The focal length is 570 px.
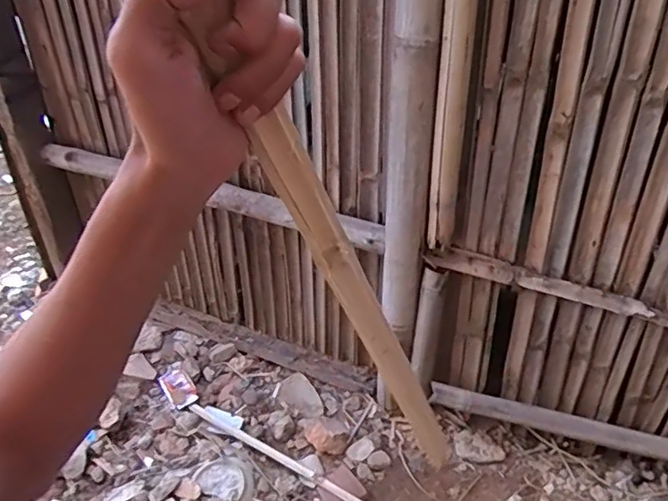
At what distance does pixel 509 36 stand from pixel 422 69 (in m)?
0.14

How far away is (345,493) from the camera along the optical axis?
3.868 feet

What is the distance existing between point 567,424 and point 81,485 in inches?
41.99

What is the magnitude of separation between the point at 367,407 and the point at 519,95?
2.632ft

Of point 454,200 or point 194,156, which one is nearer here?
point 194,156

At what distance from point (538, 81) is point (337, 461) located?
869 mm

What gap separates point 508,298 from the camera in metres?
1.15

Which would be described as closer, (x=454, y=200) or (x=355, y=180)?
(x=454, y=200)

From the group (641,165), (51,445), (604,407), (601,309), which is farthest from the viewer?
(604,407)

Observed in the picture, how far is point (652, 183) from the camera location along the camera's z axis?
37.05 inches

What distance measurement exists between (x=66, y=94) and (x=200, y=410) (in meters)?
0.87

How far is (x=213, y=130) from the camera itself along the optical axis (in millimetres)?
287

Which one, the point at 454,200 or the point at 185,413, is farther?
the point at 185,413

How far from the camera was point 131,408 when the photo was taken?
140.4 centimetres

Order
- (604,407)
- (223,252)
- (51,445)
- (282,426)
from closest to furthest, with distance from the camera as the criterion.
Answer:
(51,445), (604,407), (282,426), (223,252)

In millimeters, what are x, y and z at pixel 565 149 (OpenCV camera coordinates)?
(391, -170, 959)

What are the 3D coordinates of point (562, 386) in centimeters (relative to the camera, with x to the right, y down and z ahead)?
(48.6, 28.9, 120.4)

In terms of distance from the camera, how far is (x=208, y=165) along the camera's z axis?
0.990ft

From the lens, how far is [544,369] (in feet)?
3.94

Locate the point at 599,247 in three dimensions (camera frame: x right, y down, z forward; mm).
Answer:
(480, -5, 1025)

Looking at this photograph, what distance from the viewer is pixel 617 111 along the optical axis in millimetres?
904

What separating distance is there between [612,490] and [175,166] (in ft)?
4.07

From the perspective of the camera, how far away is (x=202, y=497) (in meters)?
1.16
